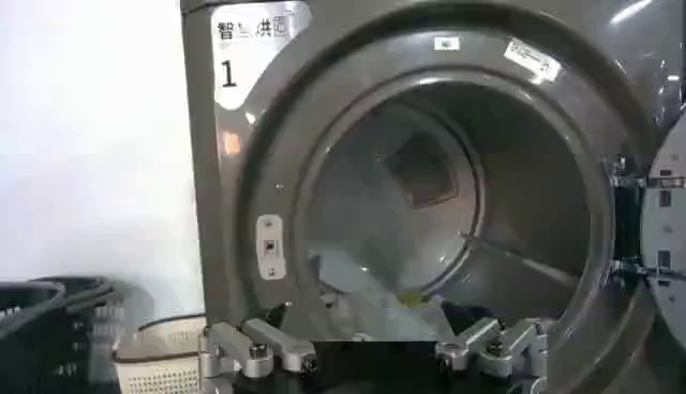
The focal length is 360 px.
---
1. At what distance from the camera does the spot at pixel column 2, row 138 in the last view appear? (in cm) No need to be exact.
36 cm
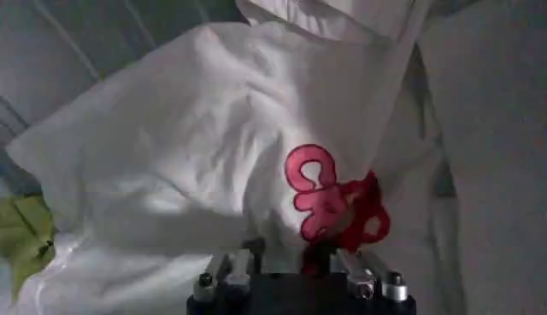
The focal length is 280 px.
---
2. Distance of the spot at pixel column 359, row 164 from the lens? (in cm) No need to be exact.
29 cm
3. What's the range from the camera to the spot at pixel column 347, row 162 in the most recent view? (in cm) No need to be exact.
29 cm
